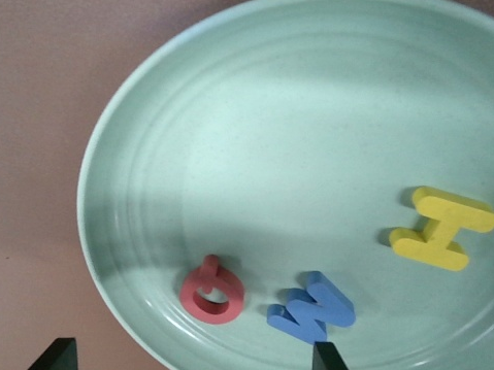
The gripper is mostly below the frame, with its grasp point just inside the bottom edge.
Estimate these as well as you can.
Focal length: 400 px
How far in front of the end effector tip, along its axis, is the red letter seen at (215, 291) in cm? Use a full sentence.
The gripper's remaining advance to be level with the red letter seen at (215, 291) is 4.3 centimetres.

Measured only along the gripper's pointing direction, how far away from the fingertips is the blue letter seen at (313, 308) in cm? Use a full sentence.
The approach depth from the fingertips to the blue letter seen at (313, 308) is about 2.9 centimetres.

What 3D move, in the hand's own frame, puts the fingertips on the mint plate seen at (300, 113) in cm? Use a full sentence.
Expressed in the hand's own frame, the displacement to the mint plate seen at (300, 113) is 4.1 centimetres to the right, 10.0 centimetres up and 0.0 centimetres back.

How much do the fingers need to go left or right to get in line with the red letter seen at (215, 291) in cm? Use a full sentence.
The arm's lateral step to align the jaws with the red letter seen at (215, 291) is 0.7 centimetres to the right.

